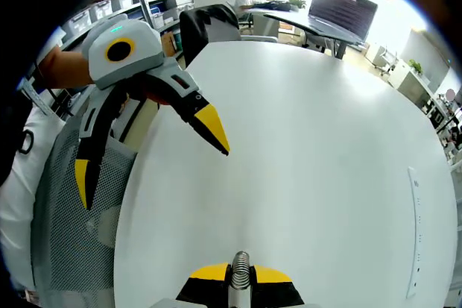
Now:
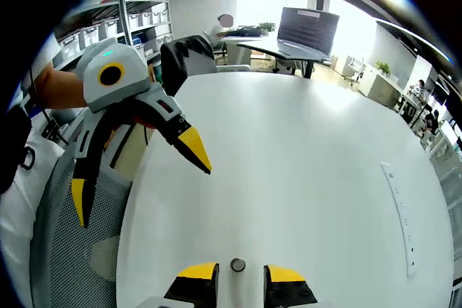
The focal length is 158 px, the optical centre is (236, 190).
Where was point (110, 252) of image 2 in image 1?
[113, 228]
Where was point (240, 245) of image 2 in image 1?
[245, 238]
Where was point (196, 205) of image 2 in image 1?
[203, 187]
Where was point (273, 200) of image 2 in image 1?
[289, 192]
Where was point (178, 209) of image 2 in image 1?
[184, 189]
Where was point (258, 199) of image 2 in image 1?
[272, 188]
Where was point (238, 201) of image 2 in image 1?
[249, 188]
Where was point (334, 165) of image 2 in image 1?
[359, 161]
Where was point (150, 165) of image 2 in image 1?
[158, 138]
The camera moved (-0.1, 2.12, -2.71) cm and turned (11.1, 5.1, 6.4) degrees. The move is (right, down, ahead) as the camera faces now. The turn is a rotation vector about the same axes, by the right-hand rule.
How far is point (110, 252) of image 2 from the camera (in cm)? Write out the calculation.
Same point in image 1: (113, 228)
Lens distortion: too large to triangulate
Estimated depth ≈ 20.8 cm
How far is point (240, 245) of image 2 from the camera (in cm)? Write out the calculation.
Same point in image 1: (245, 238)
Lens distortion: small
With the camera's turn undone = (245, 238) rotated by (-11.1, -5.1, -6.4) degrees = (239, 273)
Shift in y = 273 - 245 = 28 px
Pixels from centre = 273 - 190 = 83 px
Depth = (focal length · move down - pixels from centre · move ahead) / shift = (158 · 2.12 - 83 · (-2.71)) / 28 = (334.96 - (-224.93)) / 28 = 559.89 / 28 = 20.0 cm
